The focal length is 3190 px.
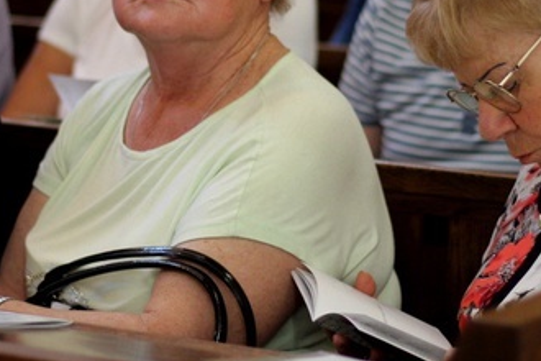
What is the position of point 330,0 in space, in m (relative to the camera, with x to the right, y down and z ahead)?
(0.20, -0.59, 10.41)

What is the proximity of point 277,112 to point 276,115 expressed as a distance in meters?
0.01

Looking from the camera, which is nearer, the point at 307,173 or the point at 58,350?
the point at 58,350

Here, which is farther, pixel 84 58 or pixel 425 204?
pixel 84 58

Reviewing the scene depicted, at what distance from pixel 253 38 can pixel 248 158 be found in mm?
428

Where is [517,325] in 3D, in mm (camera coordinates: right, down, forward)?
(214, 126, 2787)

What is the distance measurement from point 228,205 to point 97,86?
1.01 m

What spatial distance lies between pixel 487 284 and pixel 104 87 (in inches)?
52.8

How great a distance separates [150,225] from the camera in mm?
5024

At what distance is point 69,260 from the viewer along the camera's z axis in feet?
17.1

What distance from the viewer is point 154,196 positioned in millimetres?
5109

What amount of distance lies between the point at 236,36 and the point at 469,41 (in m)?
0.96

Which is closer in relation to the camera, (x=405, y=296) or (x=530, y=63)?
(x=530, y=63)

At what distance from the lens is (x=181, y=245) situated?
480cm

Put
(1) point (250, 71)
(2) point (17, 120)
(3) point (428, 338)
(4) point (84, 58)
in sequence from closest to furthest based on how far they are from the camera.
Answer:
1. (3) point (428, 338)
2. (1) point (250, 71)
3. (2) point (17, 120)
4. (4) point (84, 58)

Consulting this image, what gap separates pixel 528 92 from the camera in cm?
428

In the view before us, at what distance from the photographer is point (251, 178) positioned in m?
4.81

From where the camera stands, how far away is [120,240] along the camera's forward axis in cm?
510

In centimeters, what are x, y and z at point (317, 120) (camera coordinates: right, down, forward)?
(7, -9, 498)

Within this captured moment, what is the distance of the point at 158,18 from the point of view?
5141 millimetres

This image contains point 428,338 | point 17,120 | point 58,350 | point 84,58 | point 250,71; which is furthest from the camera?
point 84,58

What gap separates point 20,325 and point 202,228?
110cm

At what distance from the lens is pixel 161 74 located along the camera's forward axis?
5.33 m
